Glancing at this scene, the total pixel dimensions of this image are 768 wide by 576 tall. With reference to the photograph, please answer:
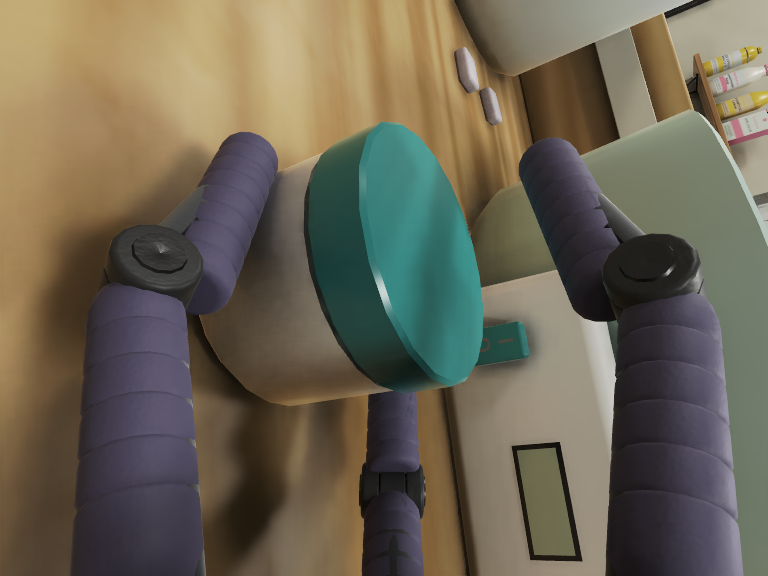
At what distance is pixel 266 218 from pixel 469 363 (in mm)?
59

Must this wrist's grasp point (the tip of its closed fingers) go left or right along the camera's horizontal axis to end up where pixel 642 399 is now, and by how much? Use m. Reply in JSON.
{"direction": "right", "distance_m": 0.031}

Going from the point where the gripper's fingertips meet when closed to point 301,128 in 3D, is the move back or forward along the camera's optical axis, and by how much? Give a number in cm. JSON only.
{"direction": "forward", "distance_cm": 5.5}

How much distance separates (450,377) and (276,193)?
5.6 cm

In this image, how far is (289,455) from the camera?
0.141 meters

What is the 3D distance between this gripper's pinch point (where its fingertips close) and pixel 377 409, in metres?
0.044

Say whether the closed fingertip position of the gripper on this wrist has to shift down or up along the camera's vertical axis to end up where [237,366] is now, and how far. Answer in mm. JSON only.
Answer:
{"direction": "down", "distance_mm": 28}

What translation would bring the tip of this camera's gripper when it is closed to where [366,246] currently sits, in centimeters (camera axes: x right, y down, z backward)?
(-0.6, 0.2, 3.6)

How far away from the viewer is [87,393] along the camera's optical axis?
65mm

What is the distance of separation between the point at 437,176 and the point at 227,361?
0.071 metres

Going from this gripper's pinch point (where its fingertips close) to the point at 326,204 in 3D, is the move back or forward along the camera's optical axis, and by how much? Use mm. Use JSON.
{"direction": "back", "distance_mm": 30}

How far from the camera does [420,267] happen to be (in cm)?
11.1

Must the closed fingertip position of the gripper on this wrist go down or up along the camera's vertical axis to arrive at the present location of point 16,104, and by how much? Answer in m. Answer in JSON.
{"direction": "up", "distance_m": 0.025}

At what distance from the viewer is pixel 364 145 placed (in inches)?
4.04

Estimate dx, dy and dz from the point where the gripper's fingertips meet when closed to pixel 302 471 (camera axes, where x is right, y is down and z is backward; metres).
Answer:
(-0.026, 0.062, -0.014)

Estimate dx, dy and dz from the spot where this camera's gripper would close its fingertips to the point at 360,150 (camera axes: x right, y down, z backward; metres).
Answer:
(-0.008, -0.018, 0.027)

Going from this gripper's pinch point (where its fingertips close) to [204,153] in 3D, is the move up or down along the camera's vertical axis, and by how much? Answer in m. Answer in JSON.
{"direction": "up", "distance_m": 0.027}

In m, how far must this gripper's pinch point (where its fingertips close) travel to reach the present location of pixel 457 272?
0.017

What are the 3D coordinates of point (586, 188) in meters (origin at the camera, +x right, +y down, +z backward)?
(0.040, -0.020, -0.101)

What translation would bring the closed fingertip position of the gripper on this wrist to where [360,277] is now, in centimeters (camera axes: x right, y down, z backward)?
(-0.8, 0.8, 3.5)
